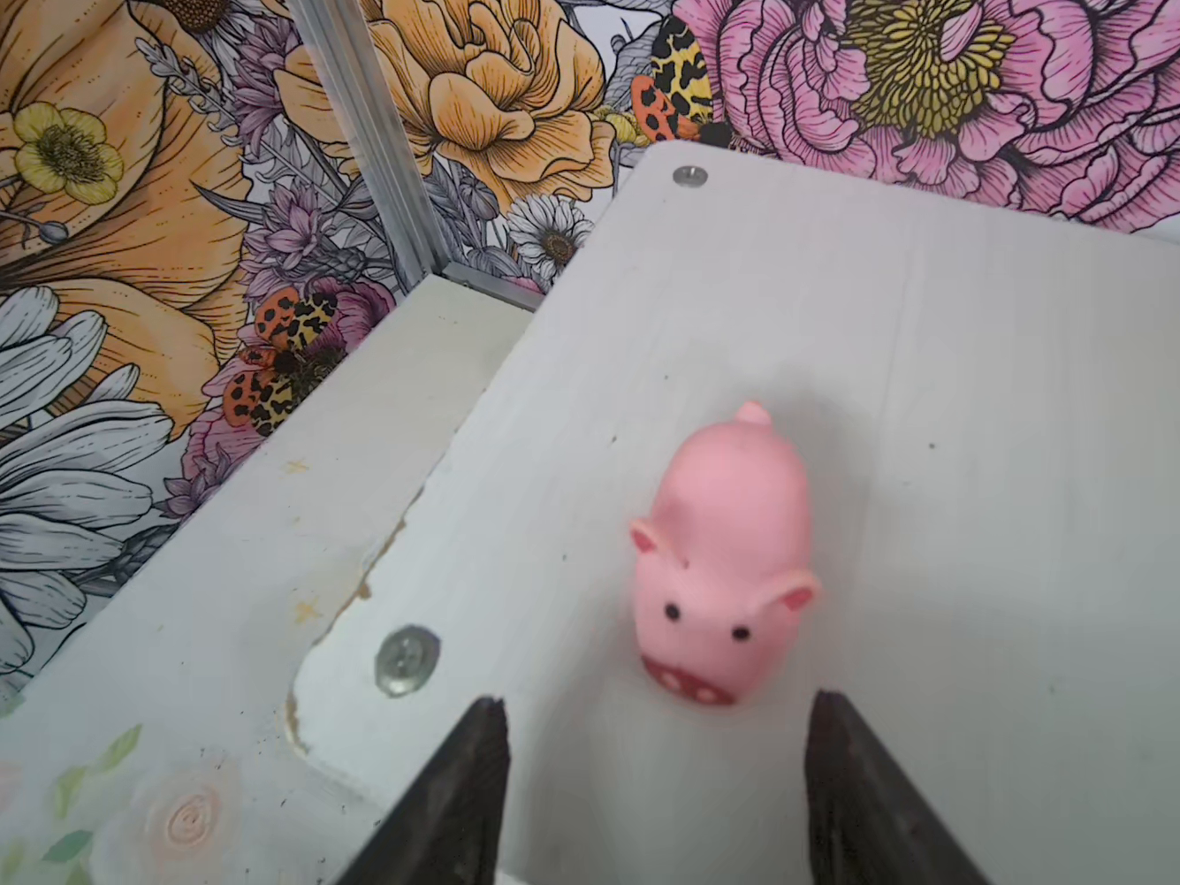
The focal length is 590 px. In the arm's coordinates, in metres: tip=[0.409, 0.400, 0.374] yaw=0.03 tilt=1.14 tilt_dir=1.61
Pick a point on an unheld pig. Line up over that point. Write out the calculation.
Unheld pig: pixel (729, 553)
Spot straight below the gripper: (653, 745)
Error right in the image ≈ 0.013 m
Error up in the image ≈ 0.023 m
Image right, in the arm's axes = (cos(yaw), sin(yaw)) = (cos(0.03), sin(0.03)) = (1.000, 0.030)
Image up, in the arm's axes = (-sin(yaw), cos(yaw)) = (-0.030, 1.000)
Move = error right × image right + error up × image up = 0.013 × (1.000, 0.030) + 0.023 × (-0.030, 1.000) = (0.012, 0.023) m
Goal = tip + move = (0.409, 0.400) + (0.012, 0.023) = (0.421, 0.423) m
Distance to move = √(0.012² + 0.023²) = 0.026 m
Lined up already (within 0.02 m)? 0.026 ≥ 0.02, so no
